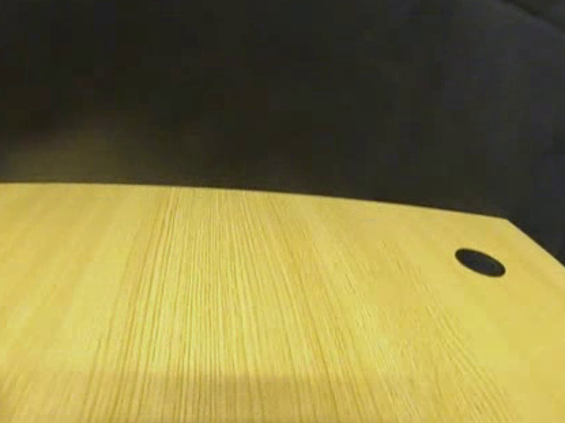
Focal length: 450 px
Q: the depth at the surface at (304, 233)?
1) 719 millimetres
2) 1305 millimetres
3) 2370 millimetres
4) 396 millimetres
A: 4
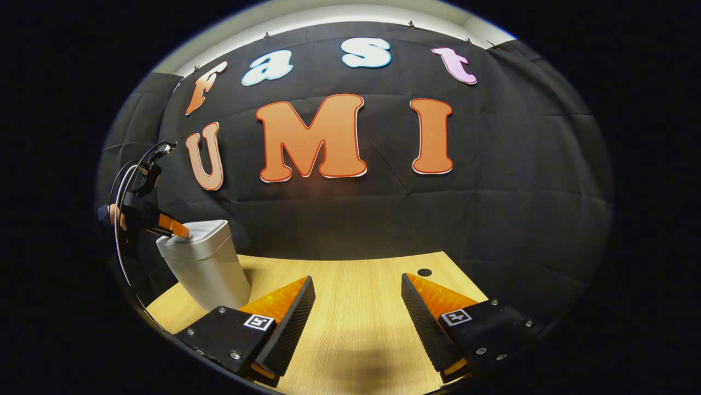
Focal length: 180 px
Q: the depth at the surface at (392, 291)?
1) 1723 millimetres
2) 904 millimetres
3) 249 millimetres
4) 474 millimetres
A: 4
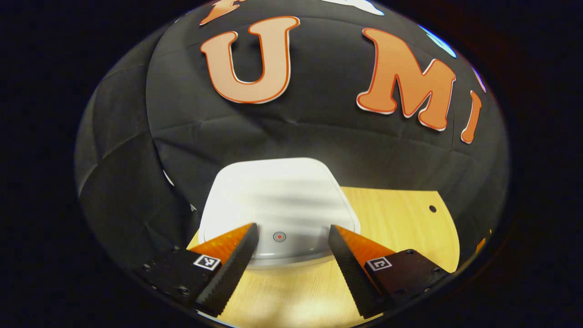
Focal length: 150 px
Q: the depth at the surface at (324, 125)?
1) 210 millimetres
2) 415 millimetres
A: 2
